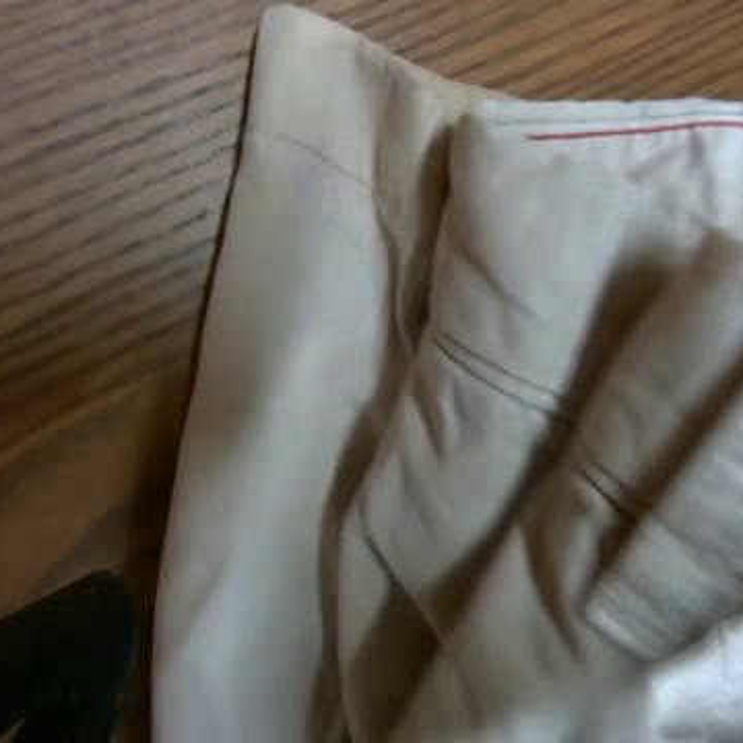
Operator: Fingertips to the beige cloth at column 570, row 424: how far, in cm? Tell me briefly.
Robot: 7.7 centimeters in a straight line.
